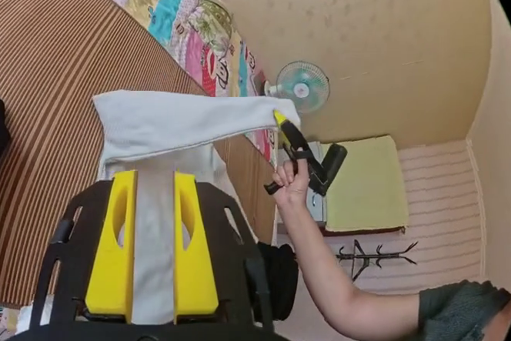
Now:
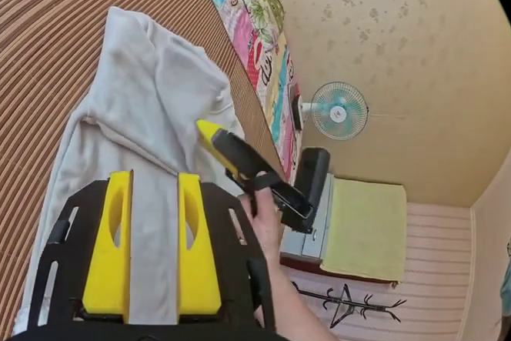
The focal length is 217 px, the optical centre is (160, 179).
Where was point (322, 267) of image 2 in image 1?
[329, 229]
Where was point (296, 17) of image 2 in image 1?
[245, 13]
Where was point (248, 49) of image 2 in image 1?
[201, 65]
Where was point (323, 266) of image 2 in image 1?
[329, 228]
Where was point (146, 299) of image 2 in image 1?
[156, 263]
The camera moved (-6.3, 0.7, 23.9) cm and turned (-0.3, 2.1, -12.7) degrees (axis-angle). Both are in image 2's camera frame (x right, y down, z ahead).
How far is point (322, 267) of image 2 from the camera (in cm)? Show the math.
Match in image 1: (329, 229)
Lens distortion: too large to triangulate
Depth by eye ≈ 168.1 cm
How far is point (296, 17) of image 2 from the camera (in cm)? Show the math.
Match in image 1: (245, 13)
Lens distortion: too large to triangulate
Depth by eye ≈ 96.6 cm
